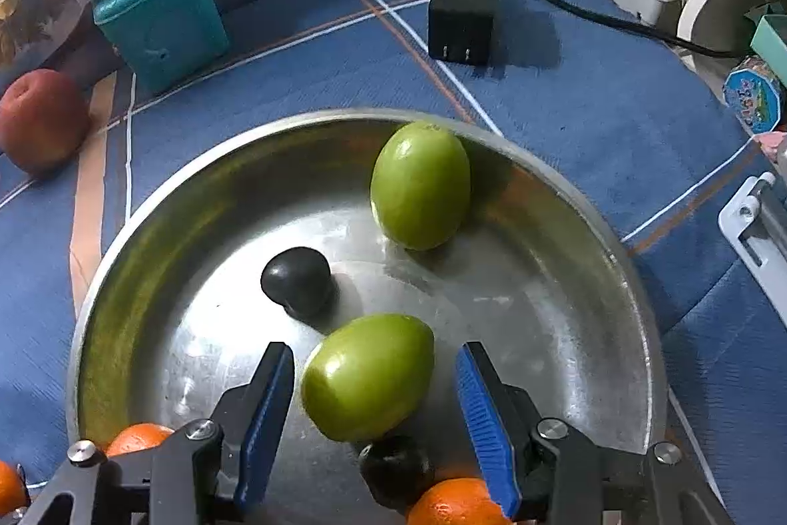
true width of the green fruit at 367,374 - 5.0 cm
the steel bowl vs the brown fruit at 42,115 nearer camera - the steel bowl
